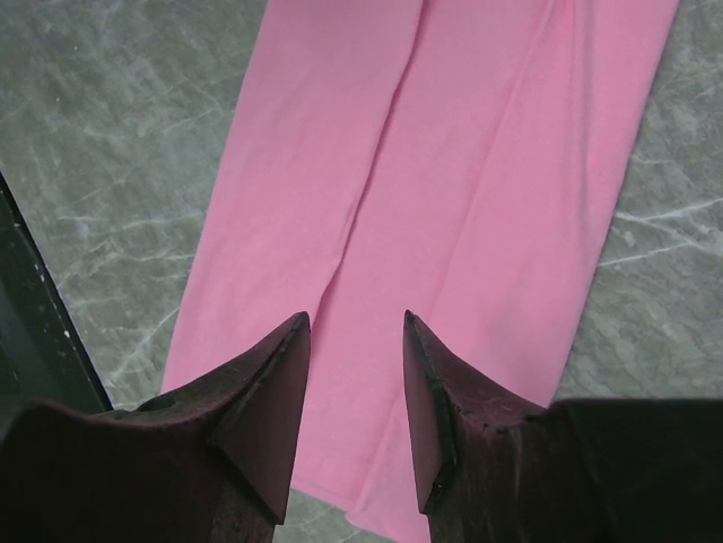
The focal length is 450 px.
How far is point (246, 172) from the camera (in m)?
0.320
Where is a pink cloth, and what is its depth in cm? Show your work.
Location: (425, 157)
Edges: (218, 172), (588, 286)
Size in pixels = √((588 − 218)² + (286 − 172)²) = 387 px
Physical size ≈ 26.2 cm
Distance = focal length × physical size / size in pixels = 450 × 26.2 / 387 = 30.5 cm
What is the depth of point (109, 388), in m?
0.353
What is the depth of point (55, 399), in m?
0.361
